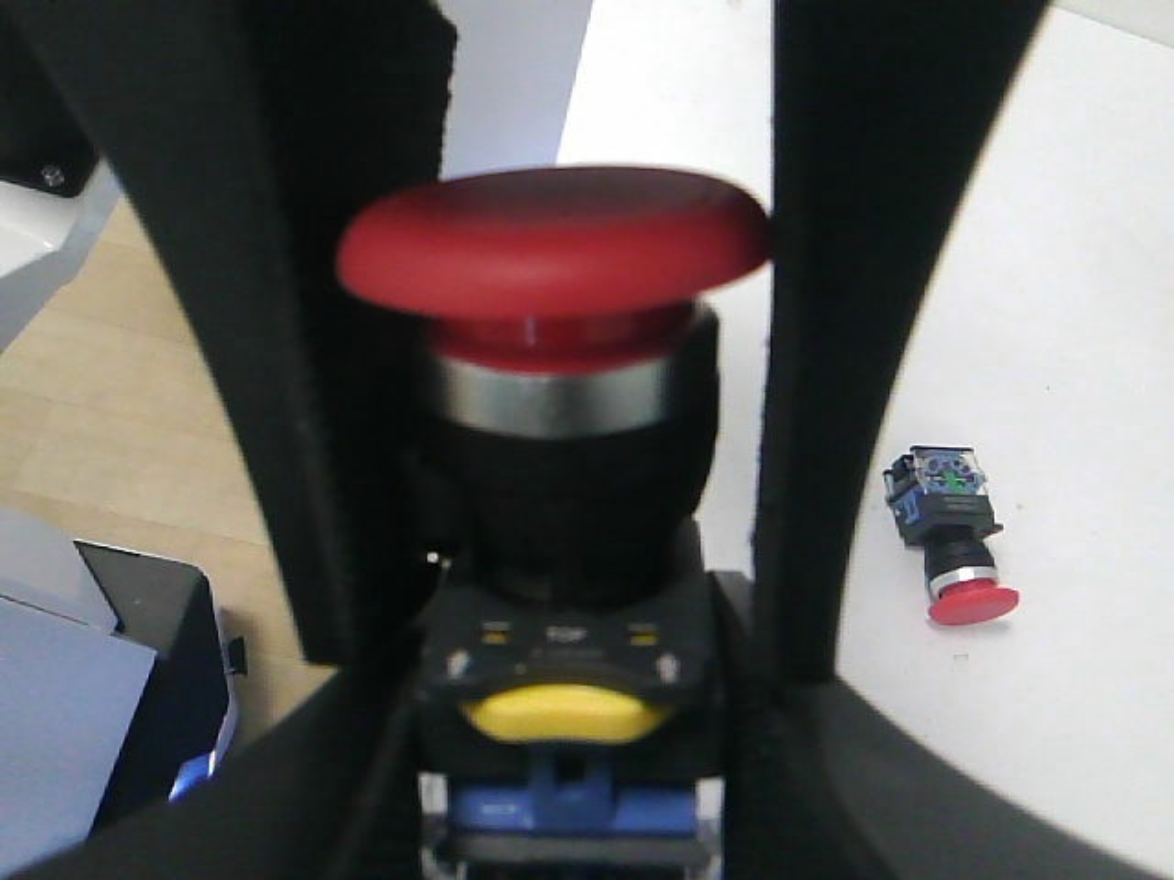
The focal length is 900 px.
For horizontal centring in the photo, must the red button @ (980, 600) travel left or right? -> Left
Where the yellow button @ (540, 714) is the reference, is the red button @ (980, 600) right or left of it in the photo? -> Right
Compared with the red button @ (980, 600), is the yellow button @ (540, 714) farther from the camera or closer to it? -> Closer
